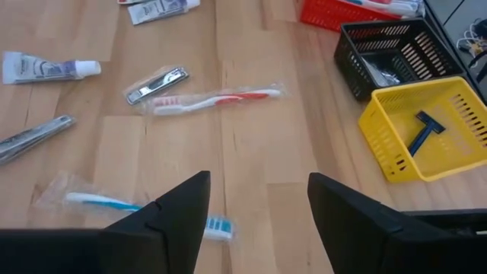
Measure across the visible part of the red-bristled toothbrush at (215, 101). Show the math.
Physical size ≈ 16.1 cm
Endpoints: (153, 107), (280, 95)
Size in the image = √((280 - 153)² + (107 - 95)²) = 128 px
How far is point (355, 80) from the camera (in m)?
0.336
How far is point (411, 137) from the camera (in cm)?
33.5
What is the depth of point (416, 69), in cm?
38.7
